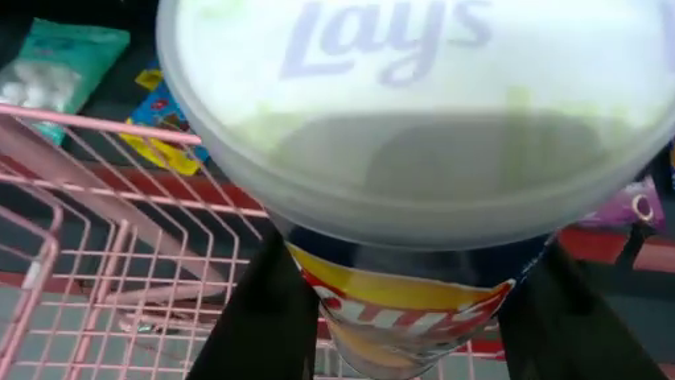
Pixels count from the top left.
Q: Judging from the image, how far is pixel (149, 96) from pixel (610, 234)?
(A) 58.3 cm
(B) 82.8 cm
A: (A)
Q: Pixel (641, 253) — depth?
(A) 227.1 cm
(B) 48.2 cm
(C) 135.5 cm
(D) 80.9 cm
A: (B)
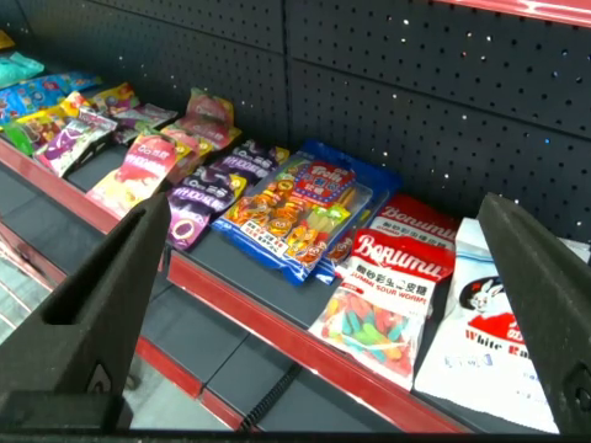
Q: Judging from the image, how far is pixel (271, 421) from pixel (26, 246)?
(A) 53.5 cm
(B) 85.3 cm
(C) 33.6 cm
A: (B)
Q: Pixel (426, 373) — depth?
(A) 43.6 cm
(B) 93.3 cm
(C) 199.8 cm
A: (A)
